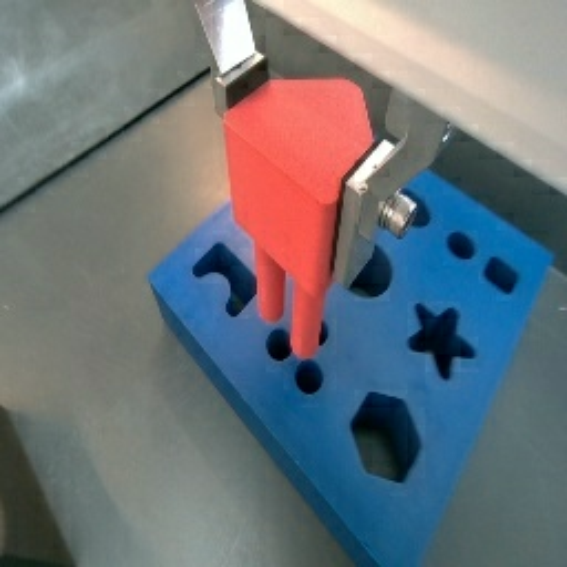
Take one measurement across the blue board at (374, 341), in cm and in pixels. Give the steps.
Actual size: about 24.6 cm
Endpoints: (257, 434), (516, 230)
Size in the image = sqrt((516 - 257)^2 + (434 - 230)^2) = 330 px
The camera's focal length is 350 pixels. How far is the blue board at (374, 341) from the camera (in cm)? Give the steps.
Distance = focal length * actual size / size in the image = 350 * 24.6 / 330 = 26.1 cm
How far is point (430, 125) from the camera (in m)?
0.09
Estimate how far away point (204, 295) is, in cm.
26.1
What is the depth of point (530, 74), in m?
0.06
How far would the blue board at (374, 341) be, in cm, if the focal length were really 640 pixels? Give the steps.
Distance = focal length * actual size / size in the image = 640 * 24.6 / 330 = 47.7 cm
